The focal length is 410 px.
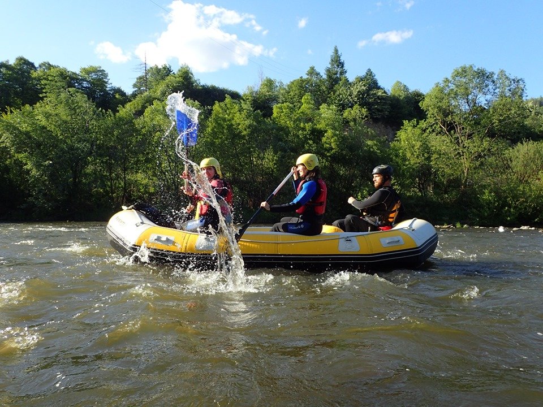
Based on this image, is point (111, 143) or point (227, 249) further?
point (111, 143)

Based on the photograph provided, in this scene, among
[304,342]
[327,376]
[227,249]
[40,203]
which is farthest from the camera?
[40,203]

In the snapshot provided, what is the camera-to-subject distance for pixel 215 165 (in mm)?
6402

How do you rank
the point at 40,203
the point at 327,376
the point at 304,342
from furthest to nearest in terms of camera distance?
the point at 40,203
the point at 304,342
the point at 327,376

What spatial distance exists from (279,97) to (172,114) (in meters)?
21.1

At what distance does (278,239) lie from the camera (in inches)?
236

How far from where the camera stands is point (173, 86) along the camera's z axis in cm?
4103

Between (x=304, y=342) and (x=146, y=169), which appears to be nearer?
(x=304, y=342)

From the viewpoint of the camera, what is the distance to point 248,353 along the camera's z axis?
320cm

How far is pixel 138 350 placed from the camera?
3.22 meters

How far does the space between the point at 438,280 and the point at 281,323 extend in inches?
113

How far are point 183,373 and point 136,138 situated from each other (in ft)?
55.4

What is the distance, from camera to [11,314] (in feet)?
13.0

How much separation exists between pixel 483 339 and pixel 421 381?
1.07m

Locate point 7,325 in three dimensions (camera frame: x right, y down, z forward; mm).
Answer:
(-2362, 1089, 3668)

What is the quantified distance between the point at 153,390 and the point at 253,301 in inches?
80.5

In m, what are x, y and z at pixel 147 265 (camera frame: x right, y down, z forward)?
(-1.88, 0.95, 6.24)

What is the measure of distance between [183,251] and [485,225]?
581 inches

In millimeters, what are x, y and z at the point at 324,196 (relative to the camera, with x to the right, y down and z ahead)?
(777, -95, 5969)

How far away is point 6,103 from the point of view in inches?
1142

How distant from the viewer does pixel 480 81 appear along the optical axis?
1922 cm

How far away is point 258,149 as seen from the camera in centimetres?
1844

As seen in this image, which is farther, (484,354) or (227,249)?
(227,249)
